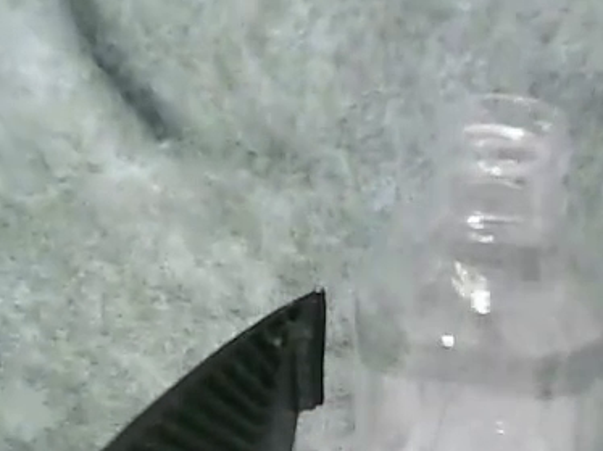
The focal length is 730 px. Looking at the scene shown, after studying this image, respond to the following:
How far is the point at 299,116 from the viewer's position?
125mm

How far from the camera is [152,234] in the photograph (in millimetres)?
144

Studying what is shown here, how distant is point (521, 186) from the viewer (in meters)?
0.124

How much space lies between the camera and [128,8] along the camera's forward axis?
12.0 centimetres

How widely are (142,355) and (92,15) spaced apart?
0.074 m

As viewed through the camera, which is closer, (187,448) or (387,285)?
(187,448)

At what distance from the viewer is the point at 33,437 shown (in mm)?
182

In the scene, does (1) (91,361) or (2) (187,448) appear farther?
(1) (91,361)

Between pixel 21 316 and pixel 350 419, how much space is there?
73 mm

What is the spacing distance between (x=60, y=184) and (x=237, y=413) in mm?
62

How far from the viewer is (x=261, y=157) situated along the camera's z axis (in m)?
0.130

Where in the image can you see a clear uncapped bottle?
(492, 302)

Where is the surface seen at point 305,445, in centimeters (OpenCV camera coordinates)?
(0.1, 4.9, 16.7)

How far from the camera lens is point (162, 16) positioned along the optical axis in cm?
12.0

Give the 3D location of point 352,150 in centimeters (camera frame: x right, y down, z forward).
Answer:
(0.9, -1.3, 12.6)

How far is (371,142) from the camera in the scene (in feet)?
0.409
